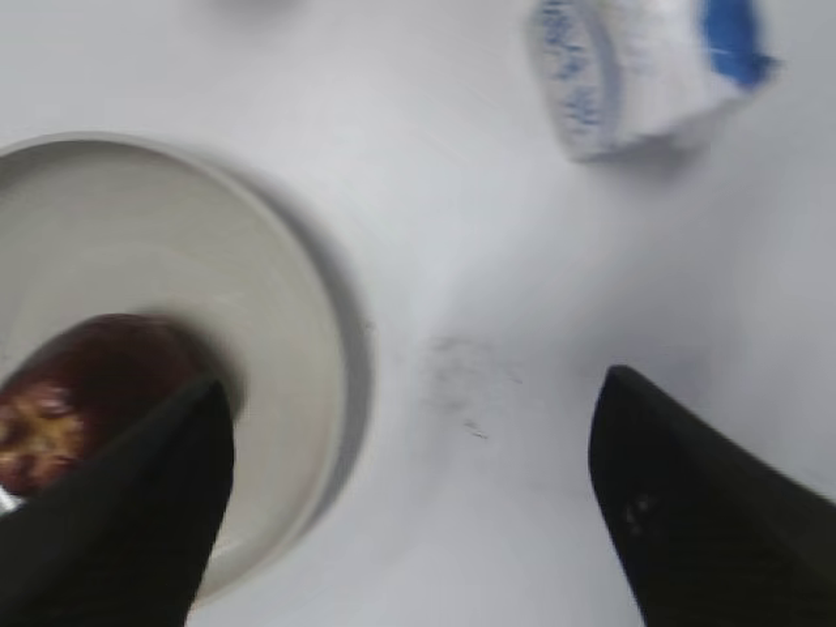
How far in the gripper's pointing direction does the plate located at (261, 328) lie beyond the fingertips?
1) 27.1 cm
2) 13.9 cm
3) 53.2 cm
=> 2) 13.9 cm
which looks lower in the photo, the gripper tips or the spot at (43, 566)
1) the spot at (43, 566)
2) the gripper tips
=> 1) the spot at (43, 566)
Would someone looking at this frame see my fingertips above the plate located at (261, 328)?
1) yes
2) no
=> 2) no
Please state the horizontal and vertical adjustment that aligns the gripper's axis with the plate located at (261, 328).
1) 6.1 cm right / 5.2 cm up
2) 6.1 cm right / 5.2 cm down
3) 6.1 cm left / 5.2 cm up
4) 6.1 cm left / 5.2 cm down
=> 4) 6.1 cm left / 5.2 cm down
